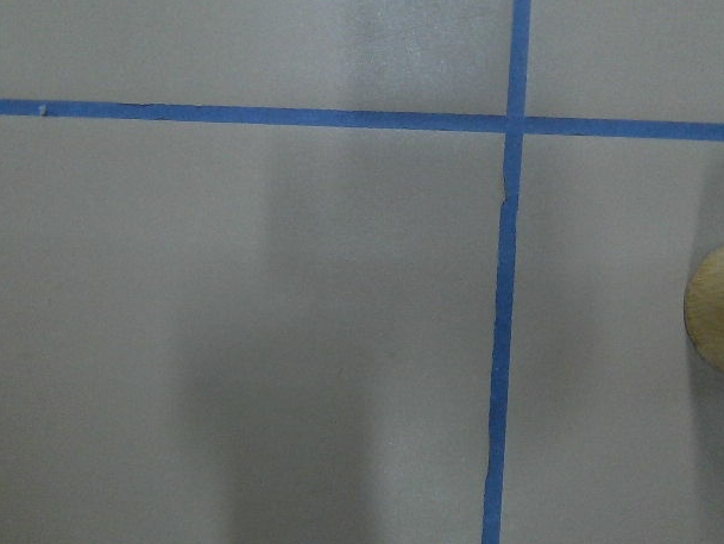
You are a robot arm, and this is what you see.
Q1. what depth is the surface at (233, 120) at
[m] Just the number.
A1. 0.328

Q2. So how far away from us is the surface at (157, 33) in this picture? [m] Just the number.
A2. 0.333

Q3. Estimate depth: the surface at (641, 466). [m] Just the number.
A3. 0.311

